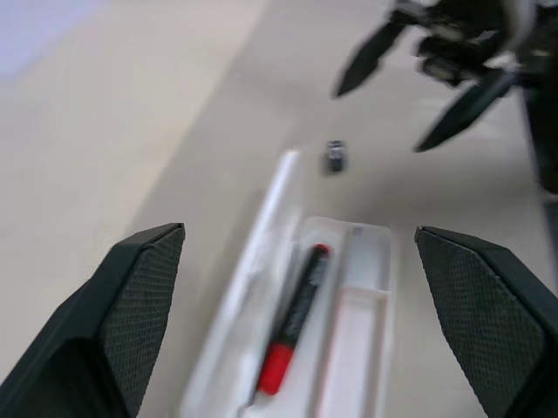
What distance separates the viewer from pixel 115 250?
7.3 centimetres

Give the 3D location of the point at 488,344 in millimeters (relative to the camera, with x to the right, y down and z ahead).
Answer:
(42, 27, 68)

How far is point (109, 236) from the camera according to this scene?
0.31m

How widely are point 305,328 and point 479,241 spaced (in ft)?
0.63

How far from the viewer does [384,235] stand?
0.972 ft

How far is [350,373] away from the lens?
9.10 inches

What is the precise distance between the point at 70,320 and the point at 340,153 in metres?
0.31

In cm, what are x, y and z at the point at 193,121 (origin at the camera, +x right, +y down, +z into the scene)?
(-9.9, -10.5, 40.3)

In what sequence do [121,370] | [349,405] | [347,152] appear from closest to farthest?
[121,370], [349,405], [347,152]

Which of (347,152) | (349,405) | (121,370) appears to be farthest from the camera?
(347,152)

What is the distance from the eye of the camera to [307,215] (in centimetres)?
31.9

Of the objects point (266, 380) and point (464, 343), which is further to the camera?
point (266, 380)

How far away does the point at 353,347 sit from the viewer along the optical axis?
0.791 ft

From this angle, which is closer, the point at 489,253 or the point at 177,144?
the point at 489,253

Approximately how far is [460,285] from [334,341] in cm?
18.4

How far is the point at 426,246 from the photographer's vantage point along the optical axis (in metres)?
0.10

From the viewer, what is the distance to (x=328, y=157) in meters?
0.35

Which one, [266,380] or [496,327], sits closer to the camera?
[496,327]

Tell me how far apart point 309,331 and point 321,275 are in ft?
0.14

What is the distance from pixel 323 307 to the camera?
10.31 inches

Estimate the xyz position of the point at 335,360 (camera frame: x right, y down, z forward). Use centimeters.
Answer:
(3.9, 10.4, 23.8)

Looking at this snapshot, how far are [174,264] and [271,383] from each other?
0.17 m

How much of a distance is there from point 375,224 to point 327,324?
10.2 cm
